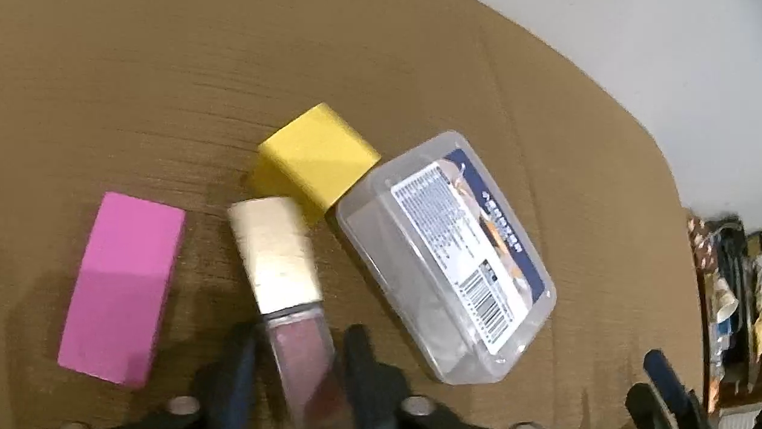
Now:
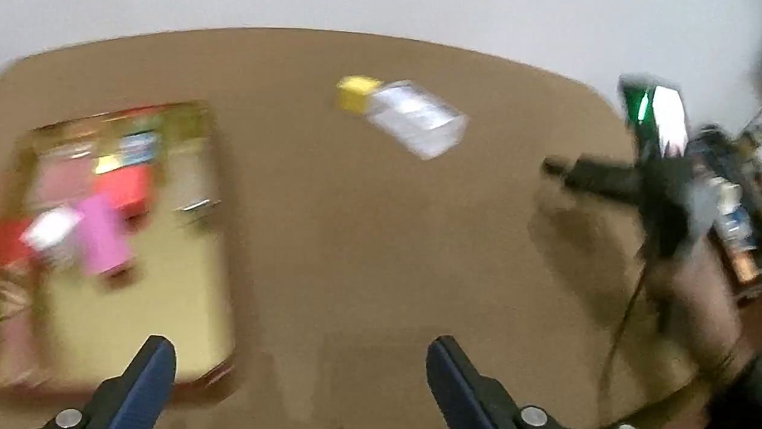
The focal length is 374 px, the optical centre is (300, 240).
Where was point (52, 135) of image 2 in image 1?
out of view
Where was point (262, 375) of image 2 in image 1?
out of view
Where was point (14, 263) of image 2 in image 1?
out of view
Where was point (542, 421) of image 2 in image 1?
on the gripper
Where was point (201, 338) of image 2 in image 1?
out of view
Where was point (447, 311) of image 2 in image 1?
out of view
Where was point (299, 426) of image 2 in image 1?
out of view
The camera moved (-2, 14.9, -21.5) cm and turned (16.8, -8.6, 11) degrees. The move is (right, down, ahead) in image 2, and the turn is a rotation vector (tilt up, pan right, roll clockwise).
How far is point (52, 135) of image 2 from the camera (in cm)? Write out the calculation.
Same point in image 1: out of view, so can't triangulate
Depth ≈ 26.5 cm
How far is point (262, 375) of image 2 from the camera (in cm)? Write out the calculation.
Same point in image 1: out of view, so can't triangulate
Depth ≈ 20.6 cm
